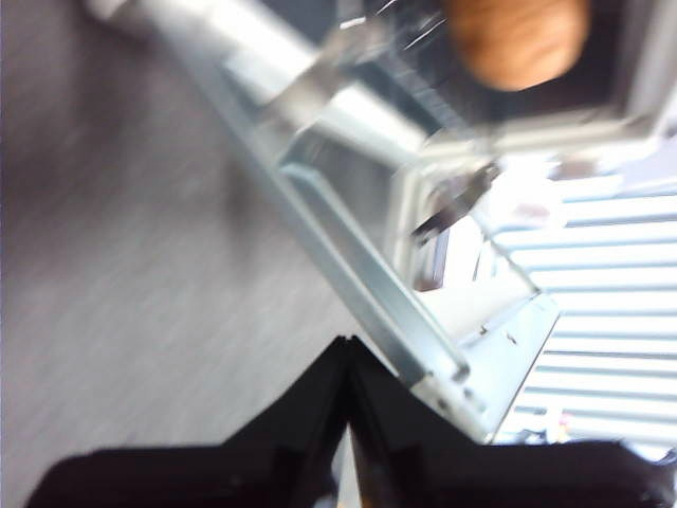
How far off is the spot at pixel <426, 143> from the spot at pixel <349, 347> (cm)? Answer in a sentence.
The spot at pixel <349, 347> and the spot at pixel <426, 143> are 28.2 centimeters apart.
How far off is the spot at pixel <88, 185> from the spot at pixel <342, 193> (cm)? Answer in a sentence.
The spot at pixel <342, 193> and the spot at pixel <88, 185> are 19.5 centimeters apart.
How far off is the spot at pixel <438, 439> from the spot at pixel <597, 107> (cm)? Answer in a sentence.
The spot at pixel <597, 107> and the spot at pixel <438, 439> are 31.4 centimeters apart.
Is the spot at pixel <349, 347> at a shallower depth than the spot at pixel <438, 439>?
No
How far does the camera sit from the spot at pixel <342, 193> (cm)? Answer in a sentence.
In camera coordinates, the spot at pixel <342, 193> has a depth of 34.7 centimeters.
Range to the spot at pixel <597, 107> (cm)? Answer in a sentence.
The spot at pixel <597, 107> appears at a camera distance of 32.2 centimeters.
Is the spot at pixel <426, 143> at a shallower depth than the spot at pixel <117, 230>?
No
